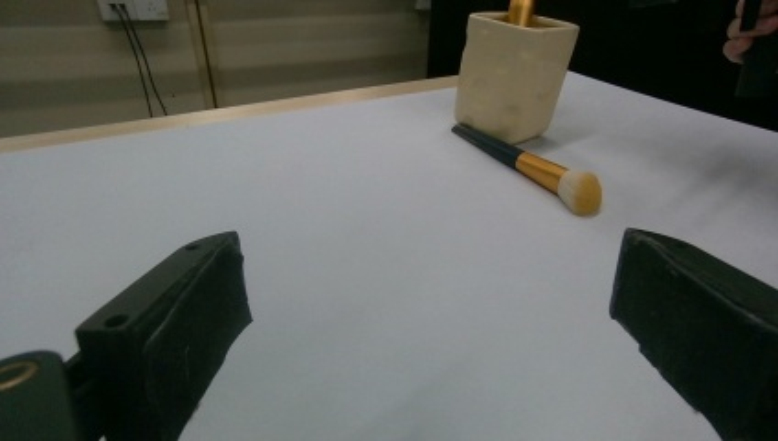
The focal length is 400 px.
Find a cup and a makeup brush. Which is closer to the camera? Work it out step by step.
Cup: pixel (514, 56), depth ≈ 33.9 cm
Makeup brush: pixel (573, 184), depth ≈ 29.8 cm
Comparison: 29.8 < 33.9
Answer: makeup brush
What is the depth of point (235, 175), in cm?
31.2
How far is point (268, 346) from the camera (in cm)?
18.7
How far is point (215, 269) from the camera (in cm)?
8.1
